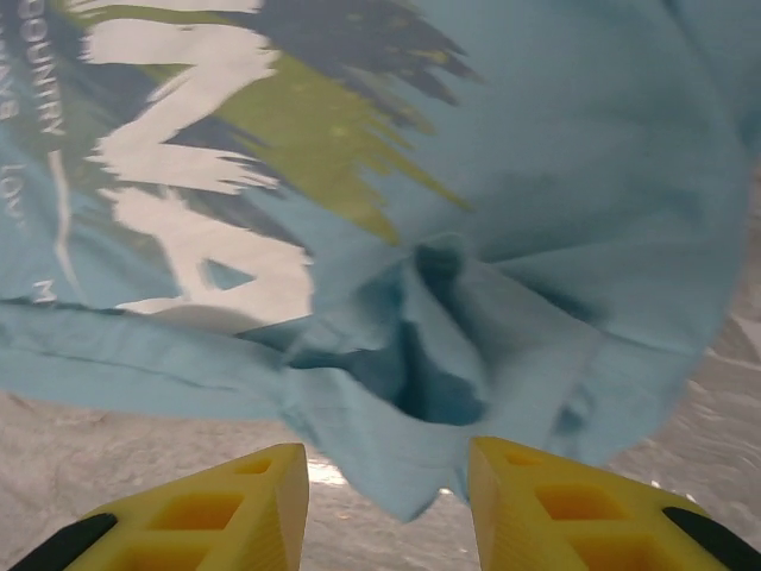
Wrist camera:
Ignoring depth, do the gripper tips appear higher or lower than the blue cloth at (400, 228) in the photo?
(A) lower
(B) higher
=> (A) lower
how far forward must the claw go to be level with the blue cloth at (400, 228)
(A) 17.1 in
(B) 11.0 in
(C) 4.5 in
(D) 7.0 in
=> (C) 4.5 in
